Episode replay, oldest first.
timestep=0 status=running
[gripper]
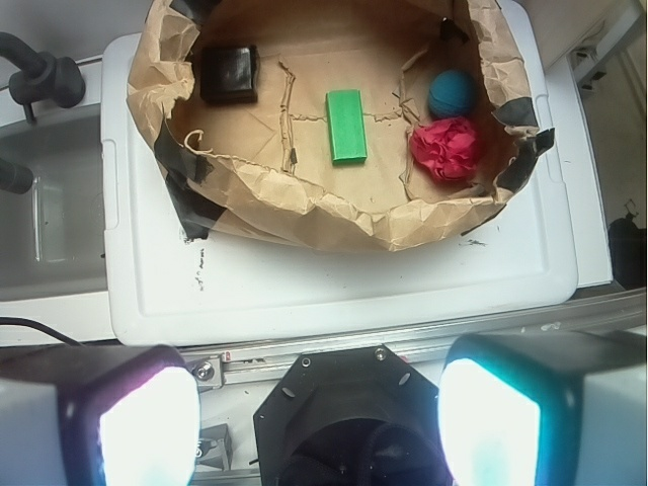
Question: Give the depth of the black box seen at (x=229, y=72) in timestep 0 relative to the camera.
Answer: 28 cm

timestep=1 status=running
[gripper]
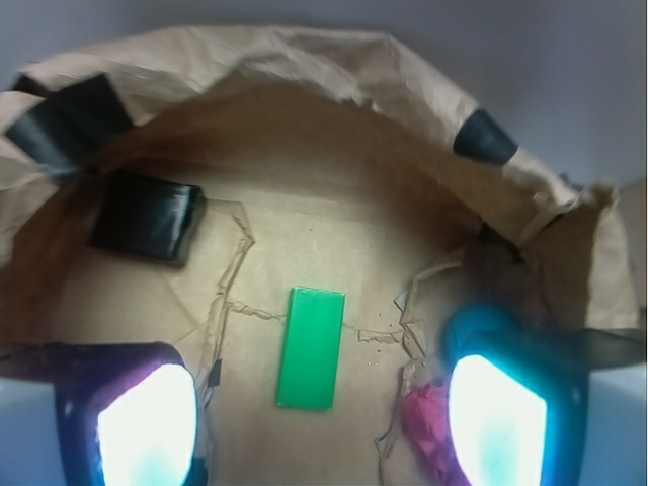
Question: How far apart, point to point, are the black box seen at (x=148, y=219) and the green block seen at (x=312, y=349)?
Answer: 11 cm

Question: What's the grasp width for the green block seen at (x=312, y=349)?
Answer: 3 cm

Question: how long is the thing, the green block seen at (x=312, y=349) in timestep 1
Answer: 6 cm

